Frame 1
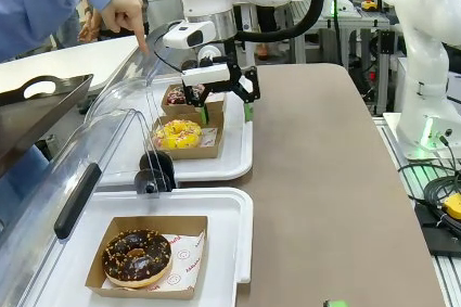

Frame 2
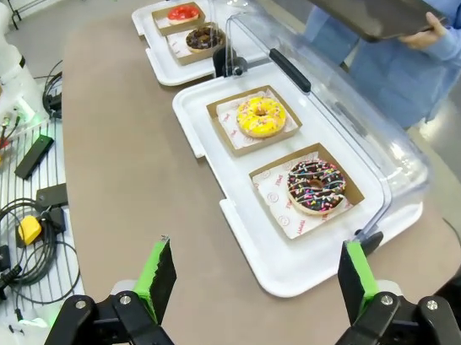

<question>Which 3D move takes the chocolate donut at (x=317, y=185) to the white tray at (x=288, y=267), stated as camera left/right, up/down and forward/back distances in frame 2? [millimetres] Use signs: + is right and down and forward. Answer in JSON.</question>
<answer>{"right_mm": -49, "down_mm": 116, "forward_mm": -39}</answer>
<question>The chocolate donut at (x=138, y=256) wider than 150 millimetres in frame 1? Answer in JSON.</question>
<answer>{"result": false}</answer>
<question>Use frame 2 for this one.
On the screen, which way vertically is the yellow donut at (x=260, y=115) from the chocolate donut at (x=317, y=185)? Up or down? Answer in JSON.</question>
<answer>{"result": "up"}</answer>
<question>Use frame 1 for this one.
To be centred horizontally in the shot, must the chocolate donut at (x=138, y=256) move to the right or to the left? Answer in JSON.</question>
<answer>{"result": "right"}</answer>
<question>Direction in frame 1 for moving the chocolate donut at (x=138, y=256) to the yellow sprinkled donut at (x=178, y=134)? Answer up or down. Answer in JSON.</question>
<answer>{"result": "up"}</answer>
